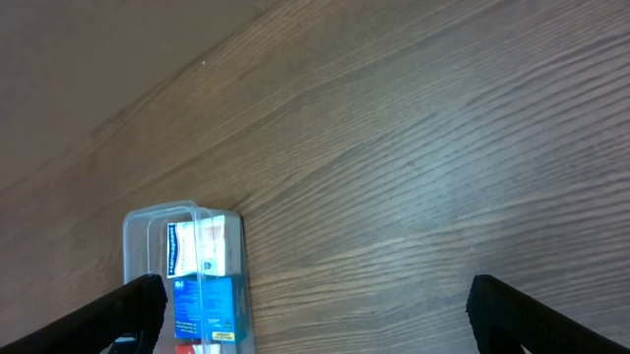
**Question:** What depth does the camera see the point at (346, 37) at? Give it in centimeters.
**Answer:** Roughly 42.0 centimeters

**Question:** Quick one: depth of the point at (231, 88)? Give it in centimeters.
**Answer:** Roughly 49.6 centimeters

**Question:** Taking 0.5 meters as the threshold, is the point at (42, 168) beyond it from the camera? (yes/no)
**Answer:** Yes

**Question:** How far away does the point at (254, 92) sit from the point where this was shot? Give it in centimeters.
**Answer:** Roughly 47.6 centimeters

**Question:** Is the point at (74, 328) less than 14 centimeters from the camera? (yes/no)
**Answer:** Yes

